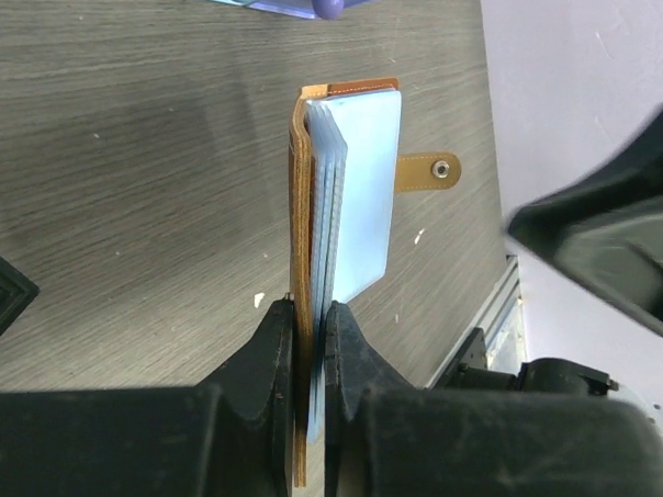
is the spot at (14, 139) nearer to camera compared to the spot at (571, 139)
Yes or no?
Yes

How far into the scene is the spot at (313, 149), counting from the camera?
I'd say 0.103 metres.

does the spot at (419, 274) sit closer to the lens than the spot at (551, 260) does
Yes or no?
No

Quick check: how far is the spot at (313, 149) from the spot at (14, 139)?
Roughly 0.142 metres in a straight line.

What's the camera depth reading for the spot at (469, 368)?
Looks like 0.550 metres.

